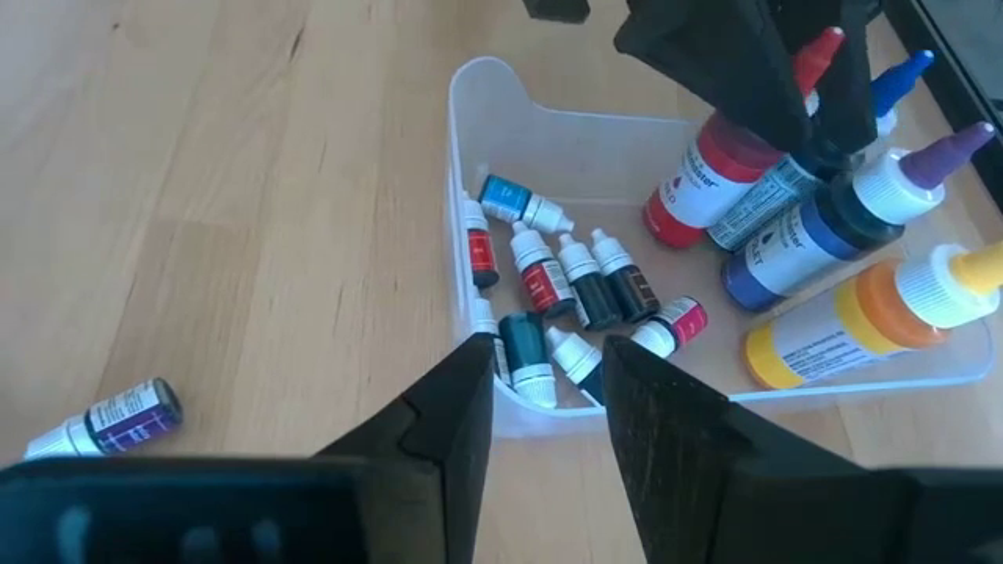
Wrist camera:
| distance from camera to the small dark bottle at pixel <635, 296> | 234mm |
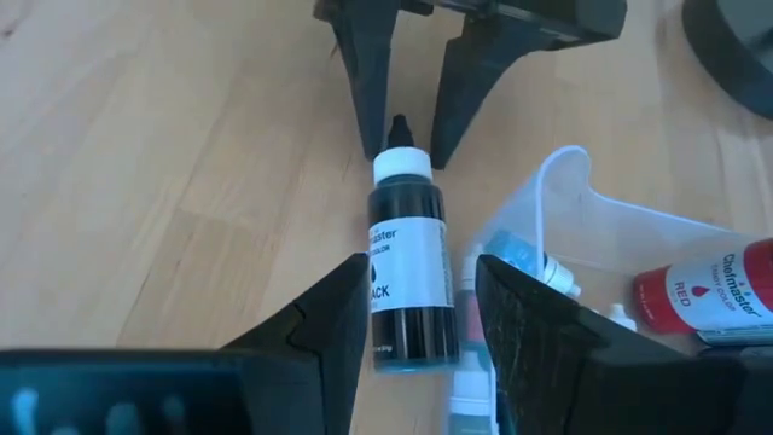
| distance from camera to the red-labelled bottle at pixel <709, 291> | 179mm |
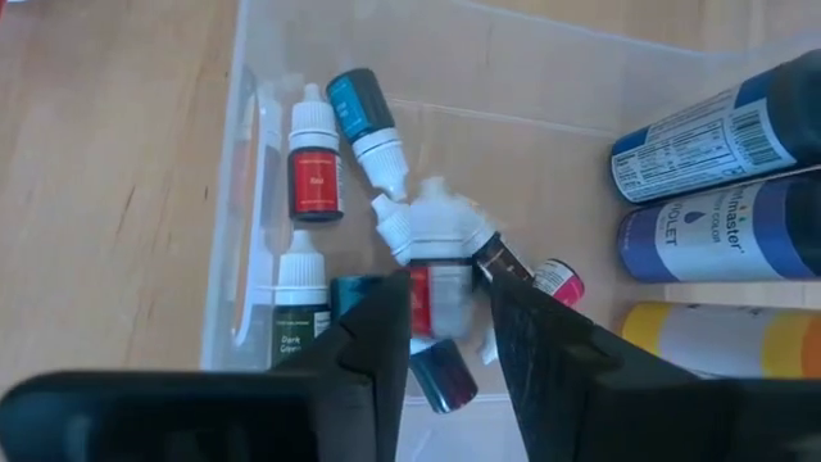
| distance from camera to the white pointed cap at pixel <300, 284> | 132mm |
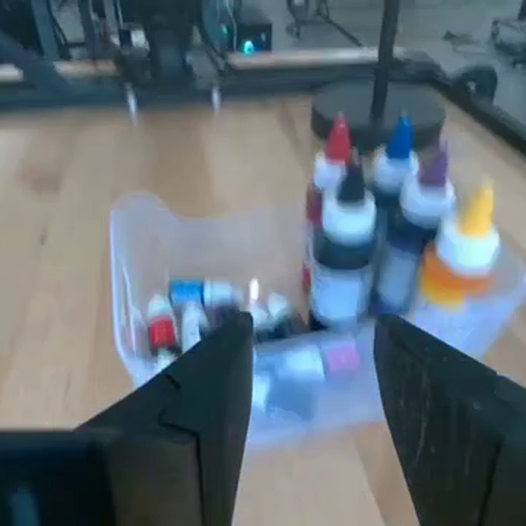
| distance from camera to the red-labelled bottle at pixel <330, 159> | 277mm |
